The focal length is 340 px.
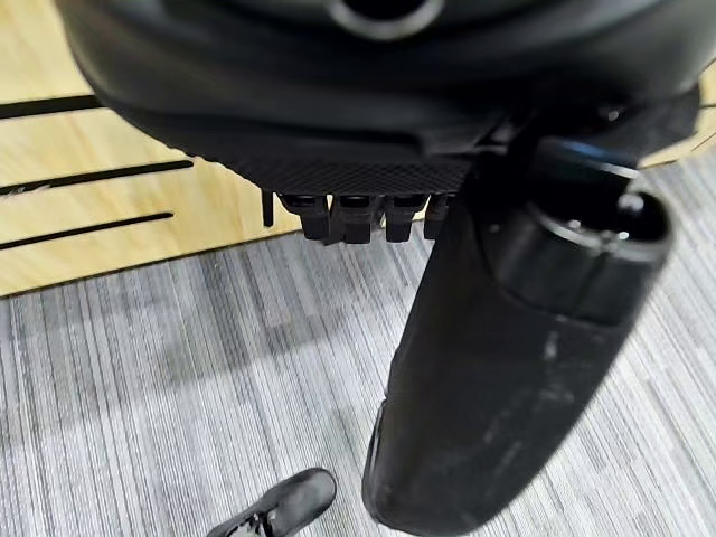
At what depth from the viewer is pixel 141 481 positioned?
1.665 ft

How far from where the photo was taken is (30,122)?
0.845 feet

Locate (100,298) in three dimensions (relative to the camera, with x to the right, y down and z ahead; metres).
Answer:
(-0.465, 0.025, 0.576)

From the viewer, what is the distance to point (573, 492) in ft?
2.058

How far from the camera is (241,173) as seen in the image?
2.87 inches

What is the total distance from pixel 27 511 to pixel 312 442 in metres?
0.408

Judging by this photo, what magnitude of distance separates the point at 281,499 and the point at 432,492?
1.825 ft

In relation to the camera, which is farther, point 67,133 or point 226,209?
point 226,209

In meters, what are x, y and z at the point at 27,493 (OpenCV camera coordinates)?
(-0.499, 0.304, 0.475)

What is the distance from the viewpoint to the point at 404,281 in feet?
2.295

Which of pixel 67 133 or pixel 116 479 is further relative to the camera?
pixel 116 479

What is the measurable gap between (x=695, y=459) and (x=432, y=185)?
3.303 feet

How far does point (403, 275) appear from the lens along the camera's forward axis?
2.307ft

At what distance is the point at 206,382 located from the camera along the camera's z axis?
566 millimetres

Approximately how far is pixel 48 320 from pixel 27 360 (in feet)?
0.219

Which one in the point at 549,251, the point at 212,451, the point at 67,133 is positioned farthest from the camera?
the point at 212,451

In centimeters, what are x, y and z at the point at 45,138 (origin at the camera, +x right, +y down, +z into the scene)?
(-26.9, -11.9, 27.4)

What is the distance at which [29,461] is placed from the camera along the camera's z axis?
48.7cm

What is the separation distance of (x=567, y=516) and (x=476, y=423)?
754mm

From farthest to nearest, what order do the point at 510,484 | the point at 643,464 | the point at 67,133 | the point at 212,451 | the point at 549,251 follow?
the point at 643,464, the point at 212,451, the point at 67,133, the point at 510,484, the point at 549,251

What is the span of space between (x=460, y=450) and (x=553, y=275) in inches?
1.55

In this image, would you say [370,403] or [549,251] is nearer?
[549,251]

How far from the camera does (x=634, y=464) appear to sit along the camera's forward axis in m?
0.673
